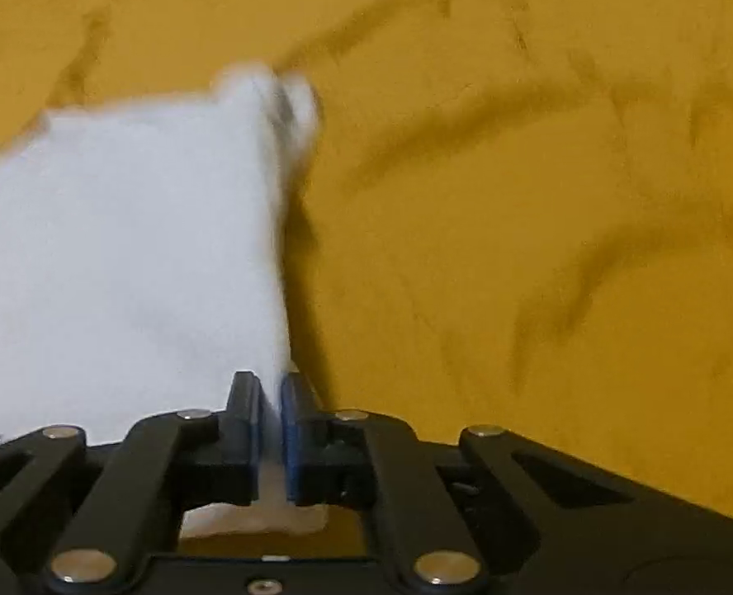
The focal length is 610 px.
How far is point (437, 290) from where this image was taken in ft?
0.686

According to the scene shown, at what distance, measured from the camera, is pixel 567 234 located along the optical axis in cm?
20.5

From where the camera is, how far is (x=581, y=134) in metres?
0.238

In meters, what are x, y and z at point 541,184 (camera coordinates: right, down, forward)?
(0.067, -0.041, 0.226)

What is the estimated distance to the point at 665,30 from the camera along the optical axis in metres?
0.268

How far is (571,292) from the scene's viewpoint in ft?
0.623

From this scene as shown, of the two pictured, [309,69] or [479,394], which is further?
[309,69]

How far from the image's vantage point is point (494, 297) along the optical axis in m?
0.198

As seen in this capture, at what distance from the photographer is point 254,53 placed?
380 mm

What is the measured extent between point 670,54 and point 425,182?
0.142 metres

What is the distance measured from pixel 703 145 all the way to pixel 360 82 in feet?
0.590

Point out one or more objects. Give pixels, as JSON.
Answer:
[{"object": "white shirt", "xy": [65, 275]}]

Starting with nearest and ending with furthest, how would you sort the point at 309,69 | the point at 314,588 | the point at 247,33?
the point at 314,588 → the point at 309,69 → the point at 247,33

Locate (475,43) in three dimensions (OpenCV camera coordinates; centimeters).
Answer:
(6.1, -13.2, 30.4)

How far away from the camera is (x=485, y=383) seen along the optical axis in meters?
0.181

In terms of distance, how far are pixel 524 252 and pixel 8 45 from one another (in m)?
0.685

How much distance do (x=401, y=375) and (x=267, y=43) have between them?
28.1 centimetres

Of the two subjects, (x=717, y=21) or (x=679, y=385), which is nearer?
(x=679, y=385)
